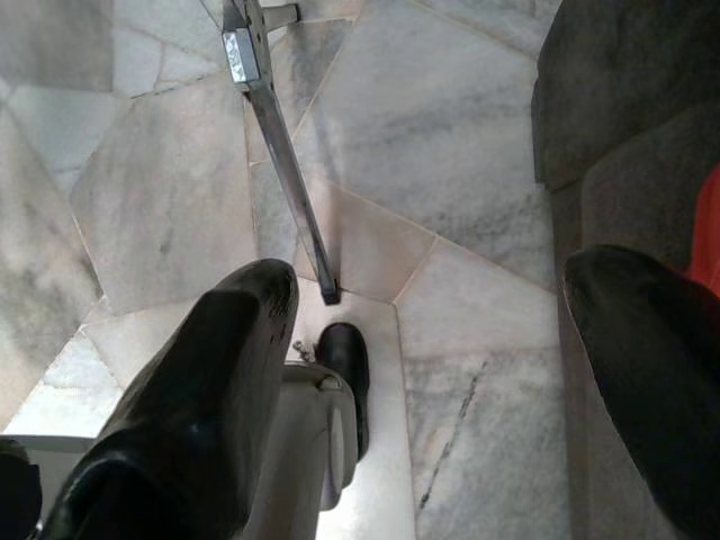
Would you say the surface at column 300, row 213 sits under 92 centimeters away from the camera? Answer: yes
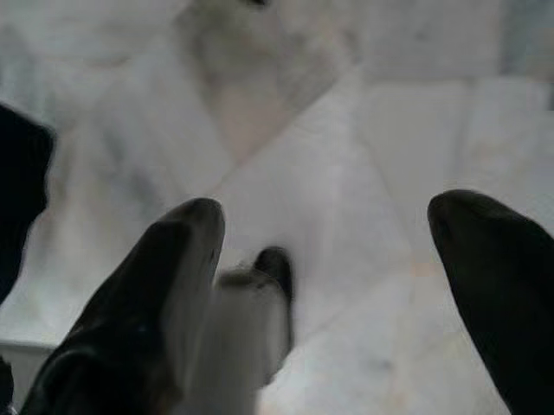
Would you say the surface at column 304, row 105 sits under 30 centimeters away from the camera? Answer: no
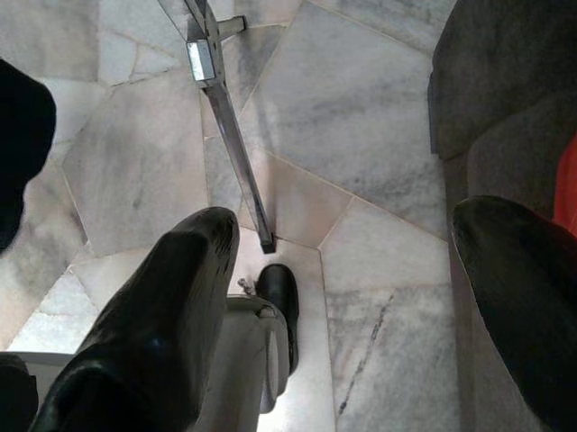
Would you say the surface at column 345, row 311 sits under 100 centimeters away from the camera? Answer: yes
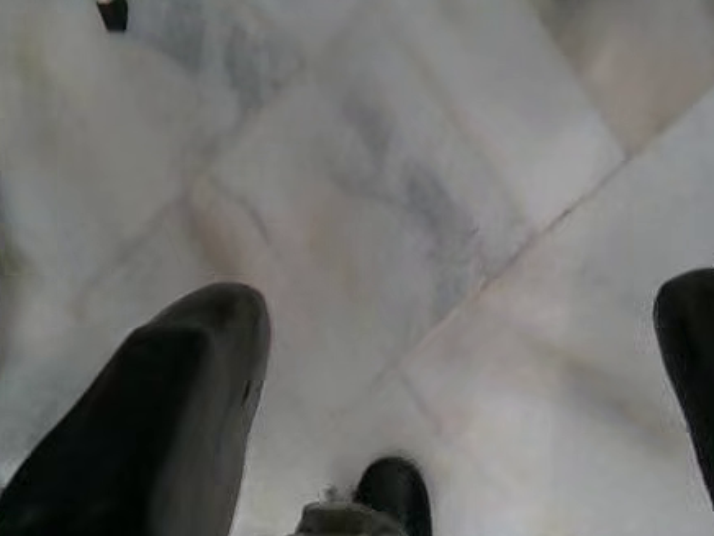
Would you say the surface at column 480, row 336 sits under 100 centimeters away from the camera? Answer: yes
